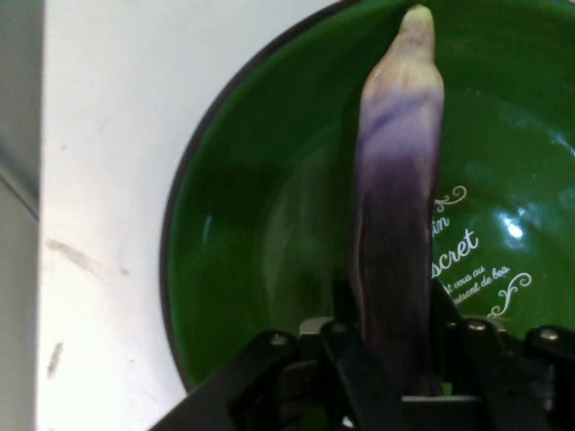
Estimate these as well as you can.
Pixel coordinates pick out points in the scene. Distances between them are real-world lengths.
> how far is it the spot at pixel column 545, row 211 to the spot at pixel column 476, row 153
around 36 millimeters
> between the spot at pixel column 4, row 120 and the spot at pixel column 227, row 288 which is further from camera
the spot at pixel column 4, row 120
> Compute the depth of the spot at pixel column 320, row 267 in camera coordinates.
around 241 millimeters
